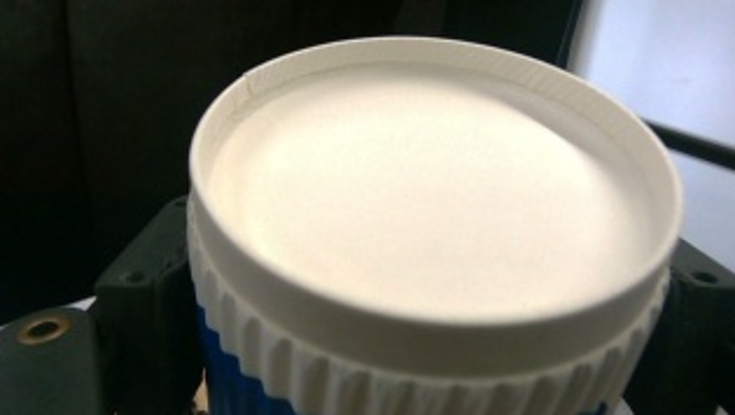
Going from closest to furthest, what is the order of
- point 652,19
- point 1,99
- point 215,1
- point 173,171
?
point 1,99 < point 215,1 < point 173,171 < point 652,19

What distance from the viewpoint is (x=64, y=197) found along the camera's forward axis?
45.63 inches

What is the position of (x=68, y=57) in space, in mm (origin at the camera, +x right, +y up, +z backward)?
(-638, 321, -1044)

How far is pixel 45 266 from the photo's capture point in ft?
3.961

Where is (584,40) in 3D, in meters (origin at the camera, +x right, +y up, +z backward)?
(0.666, 0.514, -1.562)

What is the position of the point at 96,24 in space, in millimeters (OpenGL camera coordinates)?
(-579, 392, -1047)

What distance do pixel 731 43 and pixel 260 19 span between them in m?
1.259

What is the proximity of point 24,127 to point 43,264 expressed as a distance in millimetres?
350

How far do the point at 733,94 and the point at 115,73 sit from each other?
1.605m

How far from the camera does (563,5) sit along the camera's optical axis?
146.6 centimetres

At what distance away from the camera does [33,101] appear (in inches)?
40.95

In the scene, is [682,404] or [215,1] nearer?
[682,404]

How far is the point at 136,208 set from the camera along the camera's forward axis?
4.177ft

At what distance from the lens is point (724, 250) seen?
4.998 feet

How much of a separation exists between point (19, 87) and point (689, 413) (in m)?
1.246

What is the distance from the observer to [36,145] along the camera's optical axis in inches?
42.43

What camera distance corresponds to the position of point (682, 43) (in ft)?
4.774

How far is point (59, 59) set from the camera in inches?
40.73

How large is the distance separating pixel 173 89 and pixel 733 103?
1.496m

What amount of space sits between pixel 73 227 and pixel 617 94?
1.602 m

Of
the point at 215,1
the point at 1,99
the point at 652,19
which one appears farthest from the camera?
the point at 652,19

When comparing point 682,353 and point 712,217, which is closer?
point 682,353

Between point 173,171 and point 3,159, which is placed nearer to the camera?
point 3,159
